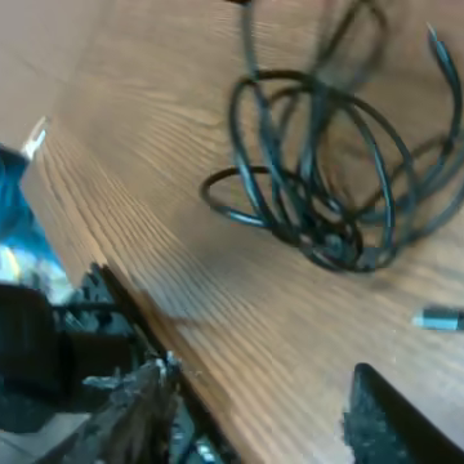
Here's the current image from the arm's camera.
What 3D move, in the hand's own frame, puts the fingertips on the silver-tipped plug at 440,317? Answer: right 9.6 centimeters, down 7.1 centimeters, forward 12.2 centimeters
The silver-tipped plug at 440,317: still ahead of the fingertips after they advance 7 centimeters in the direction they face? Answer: yes
